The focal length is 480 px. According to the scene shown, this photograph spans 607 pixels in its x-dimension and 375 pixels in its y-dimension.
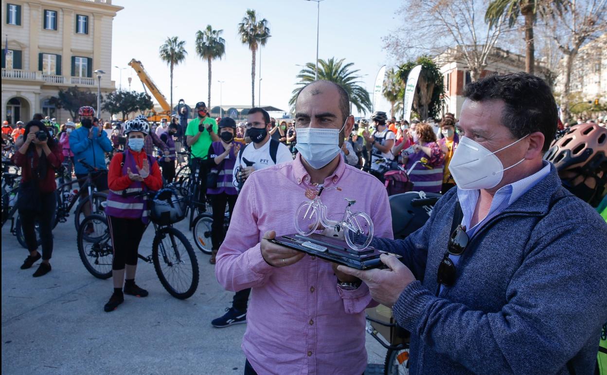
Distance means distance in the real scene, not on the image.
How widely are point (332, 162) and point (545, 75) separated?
3256 centimetres

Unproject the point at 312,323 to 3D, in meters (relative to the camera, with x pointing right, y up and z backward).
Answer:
(0.04, -0.58, -2.05)

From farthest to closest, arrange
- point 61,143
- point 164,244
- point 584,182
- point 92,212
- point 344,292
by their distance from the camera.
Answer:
point 61,143 → point 92,212 → point 164,244 → point 584,182 → point 344,292

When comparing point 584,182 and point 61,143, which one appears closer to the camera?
point 584,182

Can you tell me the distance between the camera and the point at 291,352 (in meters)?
2.04

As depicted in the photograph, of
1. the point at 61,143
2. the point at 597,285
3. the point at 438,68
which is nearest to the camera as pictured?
the point at 597,285

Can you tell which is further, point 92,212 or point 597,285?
point 92,212

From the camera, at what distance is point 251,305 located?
2.27 metres

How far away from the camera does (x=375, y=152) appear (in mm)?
10305

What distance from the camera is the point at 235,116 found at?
69.1ft

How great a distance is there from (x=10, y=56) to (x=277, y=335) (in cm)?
5345

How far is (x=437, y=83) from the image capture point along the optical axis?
36.8 m

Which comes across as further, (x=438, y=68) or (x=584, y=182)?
(x=438, y=68)

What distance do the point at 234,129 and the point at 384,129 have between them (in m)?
4.96

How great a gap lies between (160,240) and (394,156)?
5.80m

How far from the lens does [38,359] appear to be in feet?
13.5

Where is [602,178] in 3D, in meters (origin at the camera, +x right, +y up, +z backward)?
(1.68, 0.05, -2.69)

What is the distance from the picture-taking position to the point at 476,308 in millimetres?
1509

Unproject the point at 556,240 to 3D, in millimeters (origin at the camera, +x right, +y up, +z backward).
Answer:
(732, -153, -1383)

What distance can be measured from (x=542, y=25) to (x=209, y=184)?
2226 cm

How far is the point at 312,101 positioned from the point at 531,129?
1017 mm

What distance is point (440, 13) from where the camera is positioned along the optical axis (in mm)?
25062

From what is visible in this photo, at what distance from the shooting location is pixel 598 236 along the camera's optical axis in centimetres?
138
